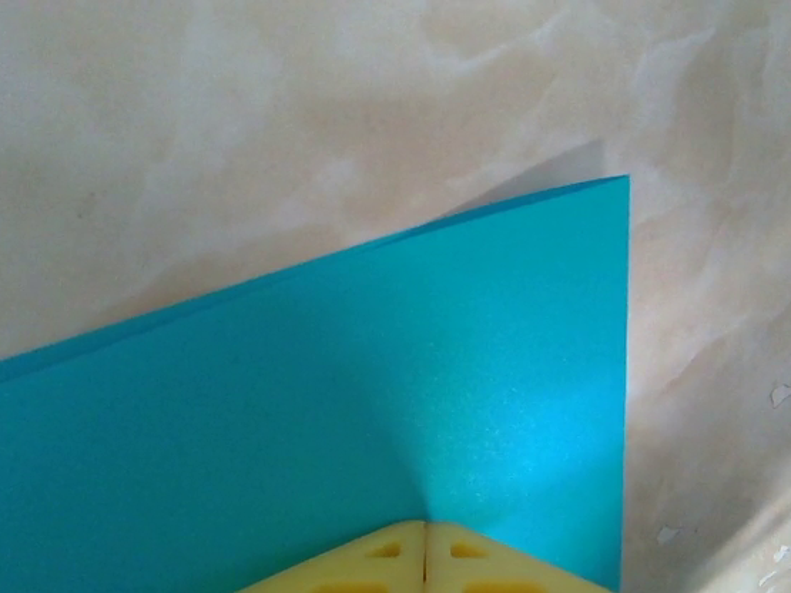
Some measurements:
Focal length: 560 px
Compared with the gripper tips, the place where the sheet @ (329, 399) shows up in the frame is higher.
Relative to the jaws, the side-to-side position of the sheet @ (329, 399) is 0.013 m left.
